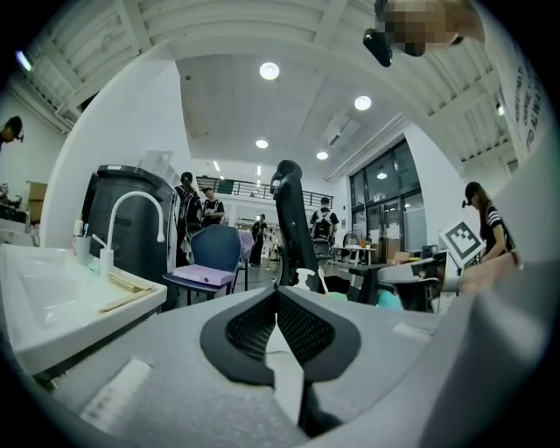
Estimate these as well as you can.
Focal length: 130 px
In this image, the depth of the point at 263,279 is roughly 2.2 m.
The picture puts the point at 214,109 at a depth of 3.7 m.
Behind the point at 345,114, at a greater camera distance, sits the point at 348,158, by 1.6 m.
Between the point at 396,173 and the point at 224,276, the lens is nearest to the point at 224,276.
